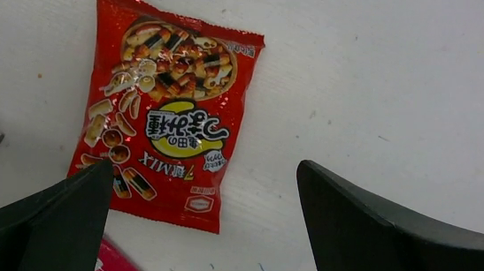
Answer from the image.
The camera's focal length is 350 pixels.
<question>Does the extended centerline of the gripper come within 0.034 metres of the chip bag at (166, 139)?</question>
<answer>No.</answer>
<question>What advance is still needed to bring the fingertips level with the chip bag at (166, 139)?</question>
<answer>0.053 metres.</answer>
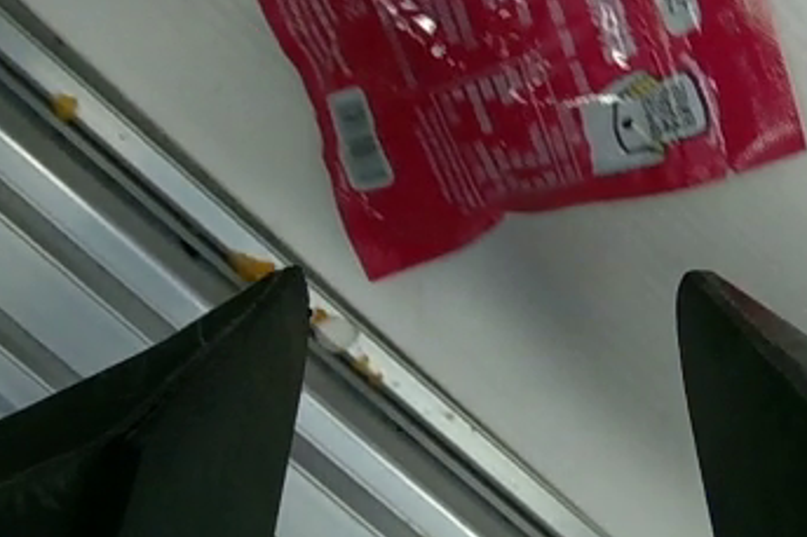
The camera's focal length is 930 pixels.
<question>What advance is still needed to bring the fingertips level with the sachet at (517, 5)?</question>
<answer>0.069 metres.</answer>
